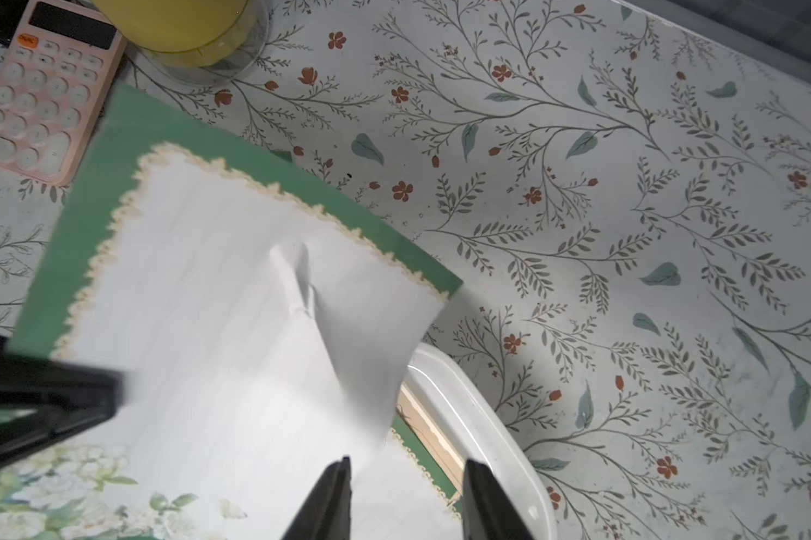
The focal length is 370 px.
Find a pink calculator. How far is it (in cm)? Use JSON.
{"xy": [40, 111], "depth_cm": 29.4}
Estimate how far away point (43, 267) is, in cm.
9.6
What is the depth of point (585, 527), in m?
0.265
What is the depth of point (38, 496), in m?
0.120
